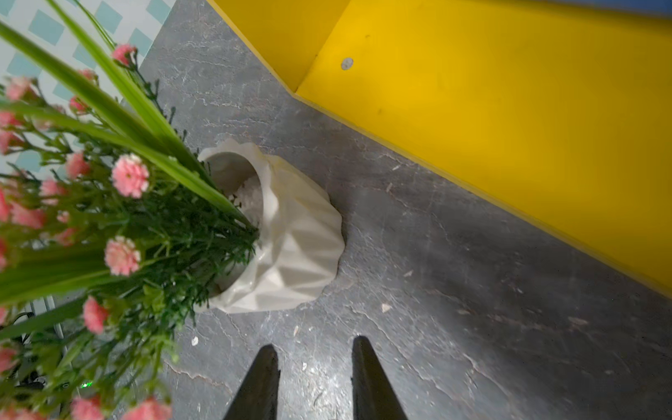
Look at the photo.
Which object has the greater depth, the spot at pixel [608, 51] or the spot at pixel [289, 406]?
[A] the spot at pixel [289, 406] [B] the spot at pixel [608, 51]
A
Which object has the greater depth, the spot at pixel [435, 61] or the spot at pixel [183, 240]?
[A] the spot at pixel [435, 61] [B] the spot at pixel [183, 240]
A
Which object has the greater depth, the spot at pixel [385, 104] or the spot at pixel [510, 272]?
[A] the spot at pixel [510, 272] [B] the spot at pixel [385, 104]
B
